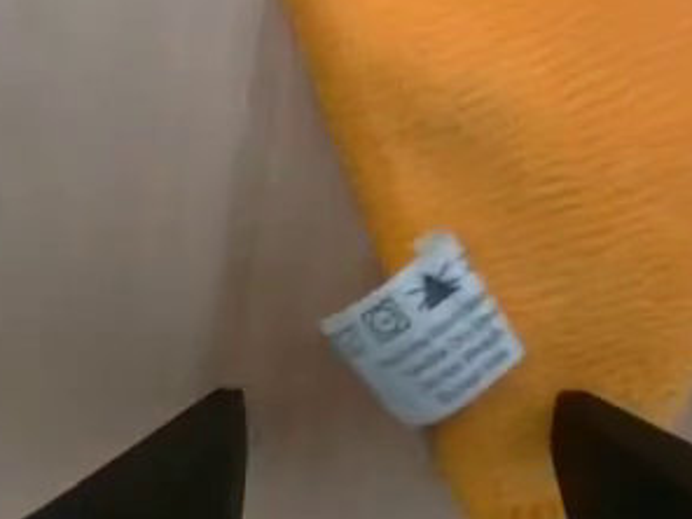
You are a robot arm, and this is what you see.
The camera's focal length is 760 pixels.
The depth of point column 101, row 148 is 10.2 cm.
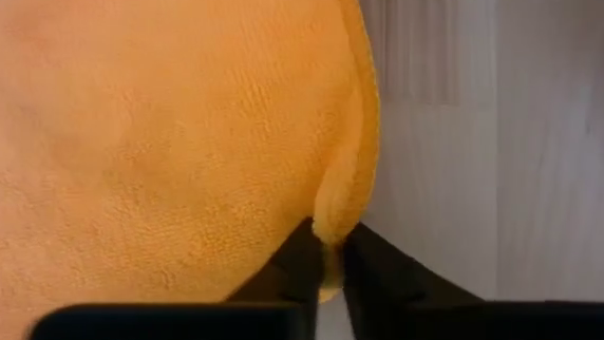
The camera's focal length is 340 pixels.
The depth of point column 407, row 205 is 11.0 cm.
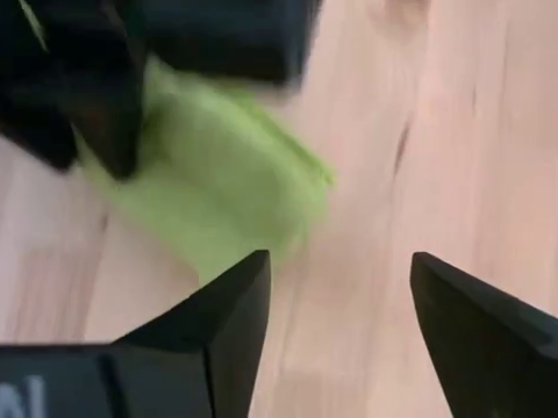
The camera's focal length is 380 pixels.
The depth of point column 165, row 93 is 18.0 cm.
